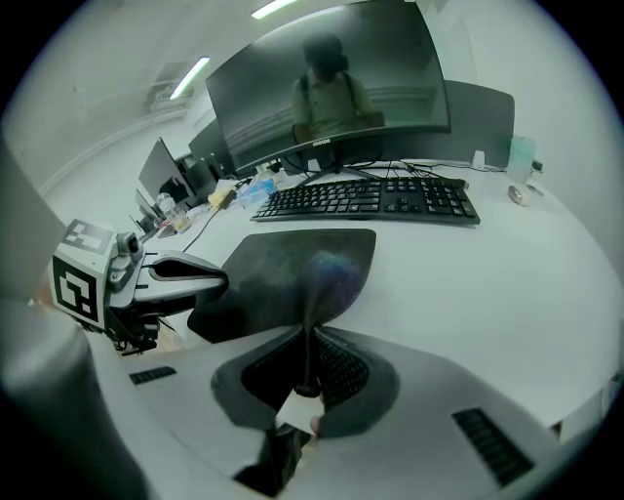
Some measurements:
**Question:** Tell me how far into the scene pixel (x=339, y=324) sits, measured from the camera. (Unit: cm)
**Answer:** The depth is 12.8 cm.

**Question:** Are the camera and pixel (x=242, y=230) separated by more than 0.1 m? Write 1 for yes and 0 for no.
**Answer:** 1

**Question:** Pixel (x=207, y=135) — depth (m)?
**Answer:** It's roughly 0.669 m from the lens.

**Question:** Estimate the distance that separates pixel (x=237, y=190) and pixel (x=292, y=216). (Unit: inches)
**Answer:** About 18.8 in.

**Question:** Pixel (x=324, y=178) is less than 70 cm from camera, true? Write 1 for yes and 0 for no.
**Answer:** 1

